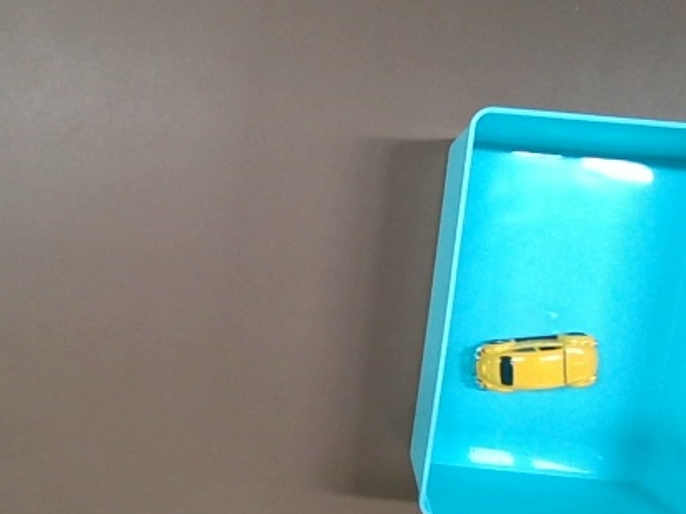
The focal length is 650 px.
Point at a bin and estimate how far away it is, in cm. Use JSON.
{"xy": [437, 333], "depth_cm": 52.6}
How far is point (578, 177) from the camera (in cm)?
56.4
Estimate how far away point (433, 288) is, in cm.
56.8
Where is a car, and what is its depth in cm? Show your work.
Pixel: (531, 365)
Opposite edges: (477, 369), (596, 358)
Apparent size = √((596 − 477)² + (369 − 358)²) = 120 px
Physical size ≈ 10.0 cm
Distance = focal length × physical size ÷ apparent size = 650 × 10.0 ÷ 120 = 54.2 cm
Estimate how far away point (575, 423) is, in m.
0.59
